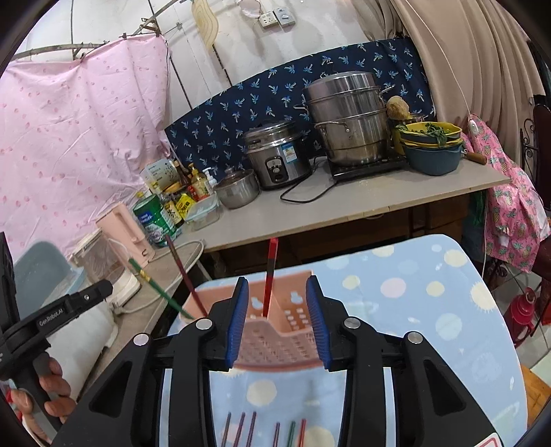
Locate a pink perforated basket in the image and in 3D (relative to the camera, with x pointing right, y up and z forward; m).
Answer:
(279,334), at (0.003, -0.118, 0.224)

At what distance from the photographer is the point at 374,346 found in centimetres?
6.0

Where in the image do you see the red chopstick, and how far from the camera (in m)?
(270, 275), 0.217 m

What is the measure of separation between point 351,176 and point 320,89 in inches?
12.34

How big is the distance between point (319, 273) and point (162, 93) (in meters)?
1.266

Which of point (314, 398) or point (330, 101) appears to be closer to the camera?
point (314, 398)

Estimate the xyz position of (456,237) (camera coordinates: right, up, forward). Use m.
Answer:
(0.718, -0.024, 0.629)

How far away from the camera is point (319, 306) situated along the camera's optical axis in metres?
0.089

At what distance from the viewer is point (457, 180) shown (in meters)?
0.464

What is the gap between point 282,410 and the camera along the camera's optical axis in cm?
22.0

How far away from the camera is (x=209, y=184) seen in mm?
1024

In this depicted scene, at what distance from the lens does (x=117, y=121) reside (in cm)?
71.8

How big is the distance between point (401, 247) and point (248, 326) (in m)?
0.352

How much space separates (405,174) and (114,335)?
97.7 cm

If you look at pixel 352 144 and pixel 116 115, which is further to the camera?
pixel 116 115

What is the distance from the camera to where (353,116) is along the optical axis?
56.1cm

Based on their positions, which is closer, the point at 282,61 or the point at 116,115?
the point at 116,115

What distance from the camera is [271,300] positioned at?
26.3cm

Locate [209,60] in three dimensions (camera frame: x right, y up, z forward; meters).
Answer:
(-0.382, 0.964, 0.870)
